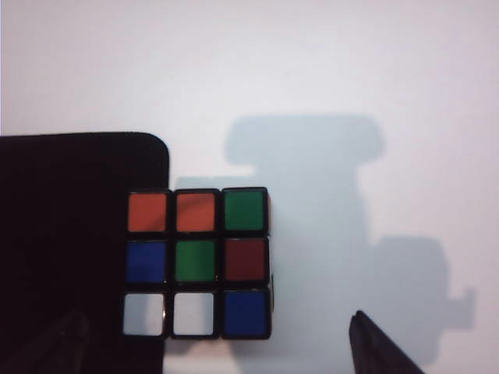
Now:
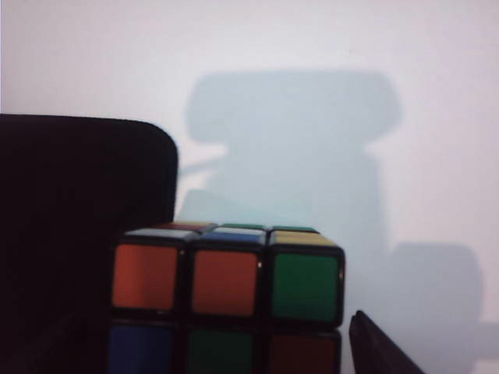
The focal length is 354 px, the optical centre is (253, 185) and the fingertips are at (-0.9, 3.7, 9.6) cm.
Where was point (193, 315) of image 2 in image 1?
[177, 233]
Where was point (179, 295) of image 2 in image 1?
[168, 222]
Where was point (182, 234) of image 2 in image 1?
[170, 189]
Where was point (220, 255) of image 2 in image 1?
[192, 196]
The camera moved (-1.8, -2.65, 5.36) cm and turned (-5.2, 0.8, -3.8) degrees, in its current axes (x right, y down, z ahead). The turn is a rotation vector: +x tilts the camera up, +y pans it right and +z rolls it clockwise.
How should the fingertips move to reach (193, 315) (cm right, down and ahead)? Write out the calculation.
Same point in image 1: (177, 233)
Lens distortion: small
Corrected for the turn = (177, 233) rotated by (5.2, -0.8, 3.8) degrees = (170, 195)
Shift in y = 195 − 315 = -120 px
Pixels from centre = 195 − 185 = 10 px
Depth = (focal length × move down − pixels from centre × move ahead) ÷ shift = (354 × (-2.65) − 10 × 5.36) ÷ (-120) = (-938.1 − 53.6) ÷ (-120) = -991.7 ÷ (-120) = 8.3 cm
Right of the camera = (x − centre x) × depth ÷ focal length = (193 − 253) × 8.3 ÷ 354 = -1.4 cm
Down from the camera = (y − centre y) × depth ÷ focal length = (315 − 185) × 8.3 ÷ 354 = 3.0 cm
From the fingertips = (right, down, depth) − fingertips = (-1.4, 3.0, 8.3) − (-0.9, 3.7, 9.6) = (-0.5, -0.7, -1.3) cm
Would the fingertips close on that exact spot? maybe
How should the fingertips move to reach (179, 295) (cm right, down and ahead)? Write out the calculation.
Same point in image 1: (168, 222)
Lens distortion: small
Corrected for the turn = (168, 222) rotated by (5.2, -0.8, 3.8) degrees = (162, 184)
Shift in y = 184 − 295 = -111 px
Pixels from centre = 184 − 185 = -1 px
Depth = (focal length × move down − pixels from centre × move ahead) ÷ shift = (354 × (-2.65) − (-1) × 5.36) ÷ (-111) = (-938.1 − (-5.36)) ÷ (-111) = -932.74 ÷ (-111) = 8.4 cm
Right of the camera = (x − centre x) × depth ÷ focal length = (179 − 253) × 8.4 ÷ 354 = -1.8 cm
Down from the camera = (y − centre y) × depth ÷ focal length = (295 − 185) × 8.4 ÷ 354 = 2.6 cm
From the fingertips = (right, down, depth) − fingertips = (-1.8, 2.6, 8.4) − (-0.9, 3.7, 9.6) = (-0.9, -1.1, -1.2) cm
Would the fingertips close on that exact spot? maybe
